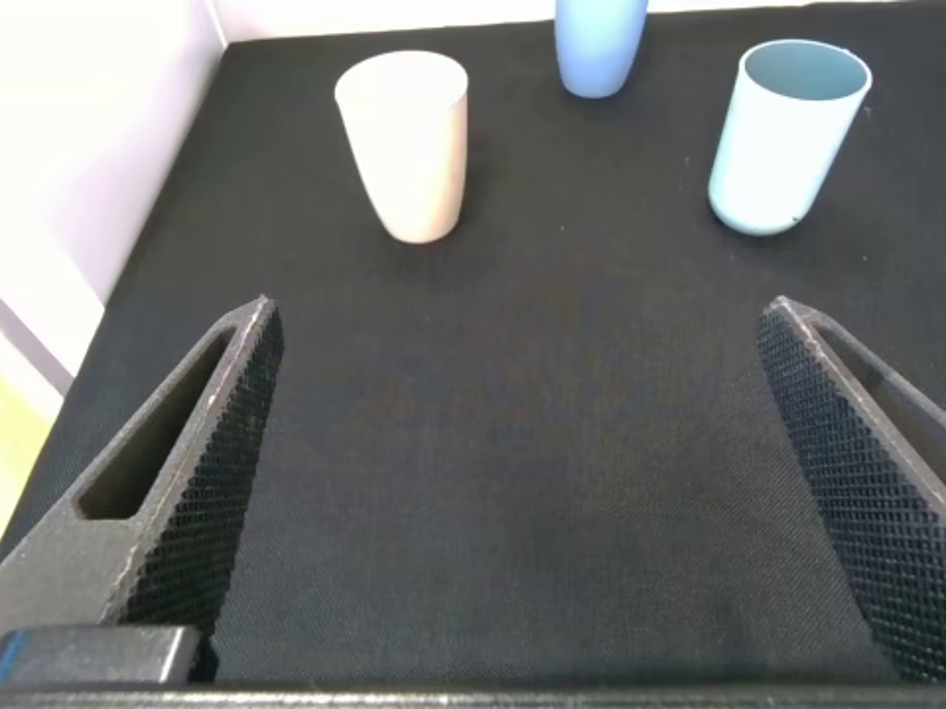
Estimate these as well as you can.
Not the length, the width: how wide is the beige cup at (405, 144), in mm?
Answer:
roughly 71 millimeters
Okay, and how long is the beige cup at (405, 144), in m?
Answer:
I'd say 0.116 meters.
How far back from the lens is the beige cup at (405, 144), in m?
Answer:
Close to 0.366 meters.
